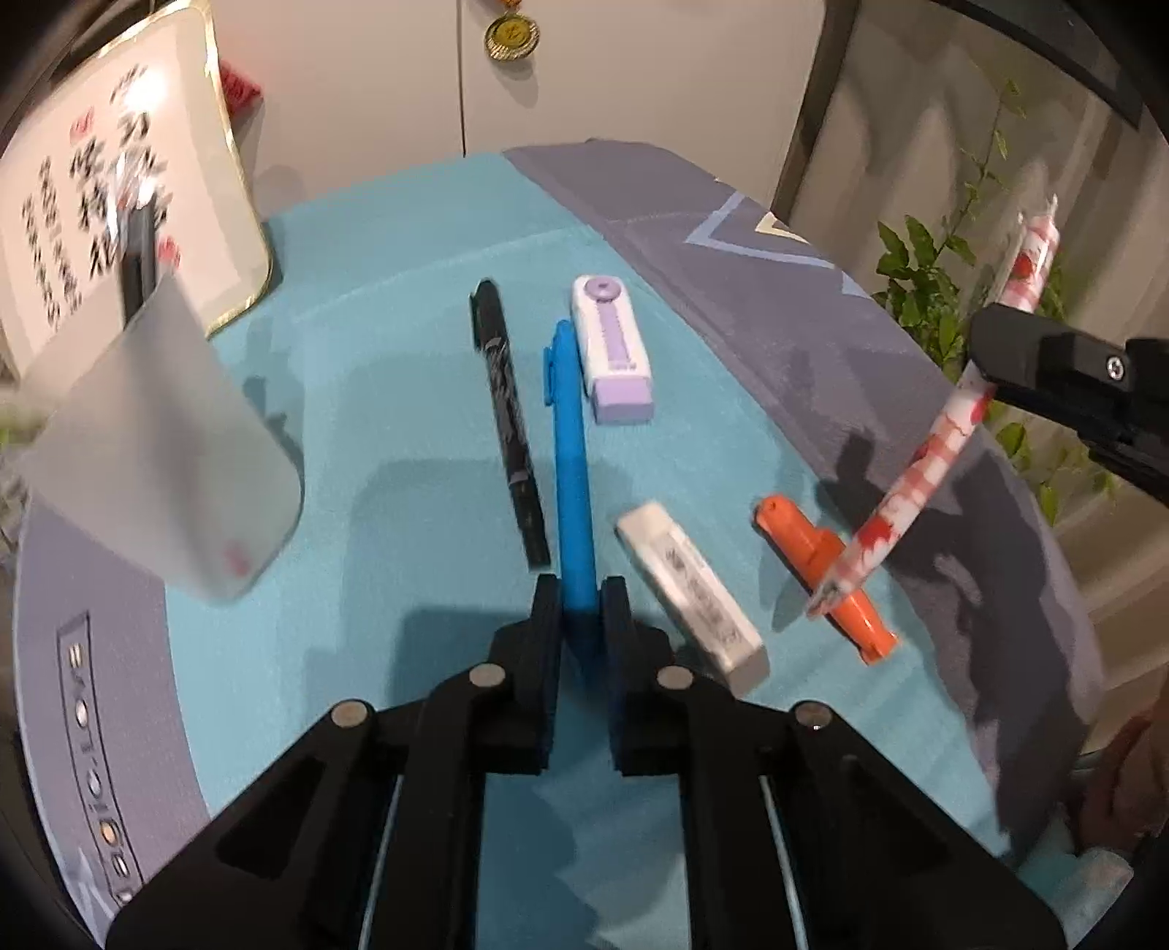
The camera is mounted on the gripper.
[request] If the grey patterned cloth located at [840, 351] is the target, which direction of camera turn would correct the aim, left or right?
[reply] right
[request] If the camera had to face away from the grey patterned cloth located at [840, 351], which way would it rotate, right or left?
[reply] left
